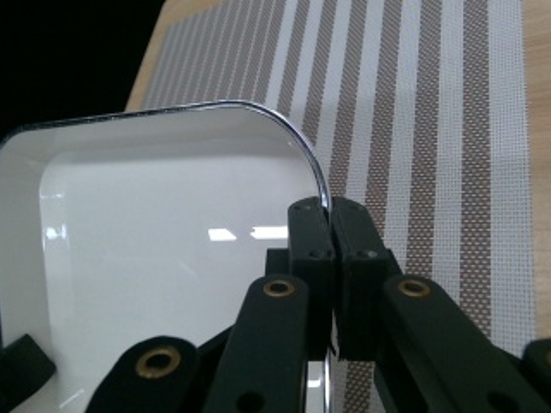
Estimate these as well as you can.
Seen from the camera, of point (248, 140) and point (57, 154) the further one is point (57, 154).
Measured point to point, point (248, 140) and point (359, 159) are 7 centimeters apart.
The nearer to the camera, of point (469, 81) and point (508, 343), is point (508, 343).
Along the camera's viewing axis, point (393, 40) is 21 centimeters out.
